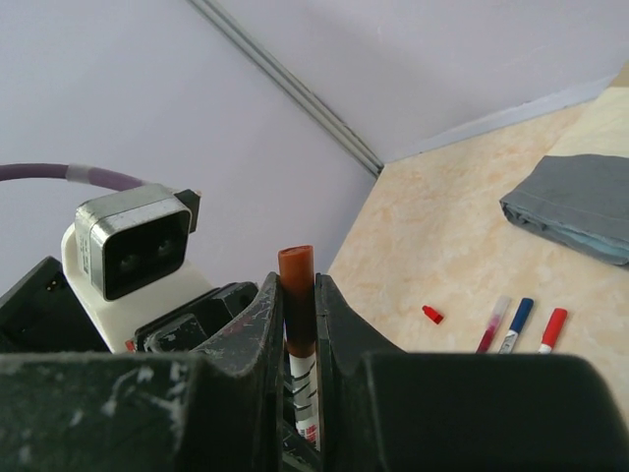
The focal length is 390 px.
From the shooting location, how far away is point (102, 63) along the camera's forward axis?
68.8 centimetres

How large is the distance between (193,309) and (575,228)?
415mm

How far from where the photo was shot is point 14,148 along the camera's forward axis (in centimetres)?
61.9

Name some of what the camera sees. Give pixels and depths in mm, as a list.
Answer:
- small red pen cap (431,315): 516 mm

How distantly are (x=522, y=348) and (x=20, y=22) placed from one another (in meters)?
0.877

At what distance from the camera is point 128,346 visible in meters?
0.166

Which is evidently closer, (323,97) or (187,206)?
(187,206)

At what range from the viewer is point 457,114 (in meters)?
0.730

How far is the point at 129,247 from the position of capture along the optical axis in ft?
0.519

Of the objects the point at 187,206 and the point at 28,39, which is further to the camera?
the point at 28,39

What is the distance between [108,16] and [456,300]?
2.524 ft

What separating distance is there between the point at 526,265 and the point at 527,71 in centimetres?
32.5

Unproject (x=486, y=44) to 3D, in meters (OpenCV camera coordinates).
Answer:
(0.265, -0.300, 0.588)

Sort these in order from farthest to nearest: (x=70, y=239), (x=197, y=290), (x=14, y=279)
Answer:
(x=14, y=279)
(x=197, y=290)
(x=70, y=239)

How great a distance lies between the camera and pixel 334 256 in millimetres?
916

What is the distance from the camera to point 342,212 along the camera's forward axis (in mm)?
934

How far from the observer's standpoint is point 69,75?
661 millimetres

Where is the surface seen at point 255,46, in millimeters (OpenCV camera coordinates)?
(-127, -412, 821)
